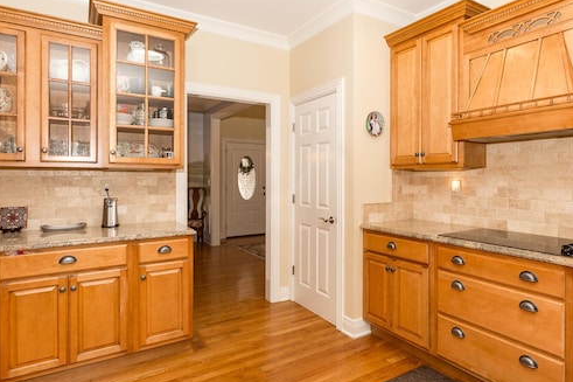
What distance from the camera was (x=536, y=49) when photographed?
6.99 ft

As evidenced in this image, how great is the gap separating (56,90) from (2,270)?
4.02 feet

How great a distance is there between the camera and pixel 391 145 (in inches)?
125

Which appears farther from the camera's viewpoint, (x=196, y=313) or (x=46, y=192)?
(x=196, y=313)

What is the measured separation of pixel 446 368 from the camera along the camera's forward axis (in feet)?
8.12

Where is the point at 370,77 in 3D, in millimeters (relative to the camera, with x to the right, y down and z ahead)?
(720, -964, 3076)

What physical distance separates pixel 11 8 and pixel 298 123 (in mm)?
2362

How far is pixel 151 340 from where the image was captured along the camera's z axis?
2.75 m

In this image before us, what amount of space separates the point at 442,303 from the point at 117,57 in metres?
2.89

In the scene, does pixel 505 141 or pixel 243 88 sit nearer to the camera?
pixel 505 141

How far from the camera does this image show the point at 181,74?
2.97 m

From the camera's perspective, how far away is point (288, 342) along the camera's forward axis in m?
3.02

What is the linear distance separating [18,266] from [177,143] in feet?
4.20

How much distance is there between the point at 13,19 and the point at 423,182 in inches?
130

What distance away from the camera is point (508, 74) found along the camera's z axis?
7.44 ft

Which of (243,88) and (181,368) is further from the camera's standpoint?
(243,88)

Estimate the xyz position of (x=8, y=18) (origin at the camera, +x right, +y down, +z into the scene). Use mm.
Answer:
(-1791, -1124, 2510)

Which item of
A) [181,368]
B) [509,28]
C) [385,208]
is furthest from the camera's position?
[385,208]

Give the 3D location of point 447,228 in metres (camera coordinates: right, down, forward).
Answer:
(1.27, 0.29, 2.84)

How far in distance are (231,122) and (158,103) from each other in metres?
4.83

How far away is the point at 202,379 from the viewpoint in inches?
99.9

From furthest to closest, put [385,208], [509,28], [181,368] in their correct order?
[385,208]
[181,368]
[509,28]

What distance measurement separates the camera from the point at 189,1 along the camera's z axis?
316cm
